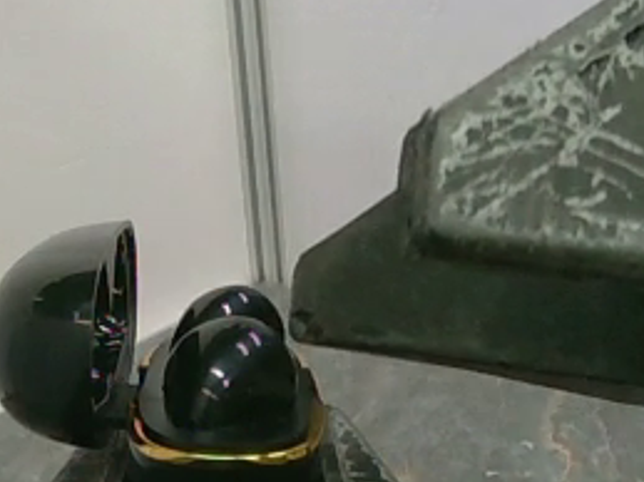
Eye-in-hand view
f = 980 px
Q: Work out how far pixel 8,423 is from the camera's viewpoint.
[A] 35.5 centimetres
[B] 75.5 centimetres
A: [B] 75.5 centimetres
Q: Tell me the distance from the camera to pixel 80,13.
[A] 32.3 centimetres
[B] 20.0 centimetres
[C] 52.2 centimetres
[D] 84.4 centimetres
A: [D] 84.4 centimetres
Q: Distance between pixel 523,252 and pixel 535,406 please
[A] 130.0 centimetres
[B] 479.1 centimetres
[C] 249.5 centimetres
[D] 67.7 centimetres
A: [D] 67.7 centimetres
Q: How far into the scene is pixel 406,339, counting from the camera?
[A] 7.2 centimetres
[B] 13.9 centimetres
A: [B] 13.9 centimetres
Q: I'm checking: pixel 535,406 further than 150 centimetres from the camera?
[A] Yes
[B] No
A: [B] No
Q: How far away does pixel 523,252 sit from the point where this was shot?
[A] 8.5 centimetres
[B] 14.1 centimetres
A: [A] 8.5 centimetres
Q: In this image, which is closer: pixel 443,36 or pixel 234,321?
[A] pixel 234,321
[B] pixel 443,36
A: [A] pixel 234,321
